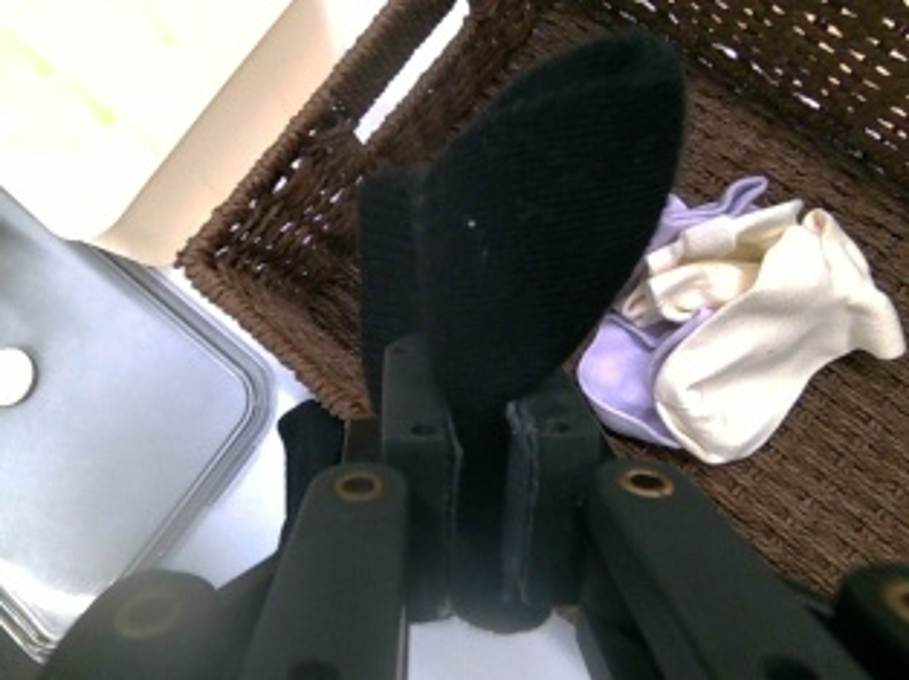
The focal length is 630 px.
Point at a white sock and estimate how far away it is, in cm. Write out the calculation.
Location: (814, 311)
Edges: (661, 410), (867, 276)
Size in pixels = sqrt((867 - 661)^2 + (410 - 276)^2) = 246 px
Real size: about 10.3 cm
Distance = focal length * real size / size in pixels = 630 * 10.3 / 246 = 26.4 cm
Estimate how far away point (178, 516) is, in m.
0.35
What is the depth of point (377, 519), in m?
0.07
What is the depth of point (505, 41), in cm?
33.6
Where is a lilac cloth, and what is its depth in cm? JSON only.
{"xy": [626, 354], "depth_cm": 31.3}
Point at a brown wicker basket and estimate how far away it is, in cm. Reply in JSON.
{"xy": [852, 94], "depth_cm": 29.8}
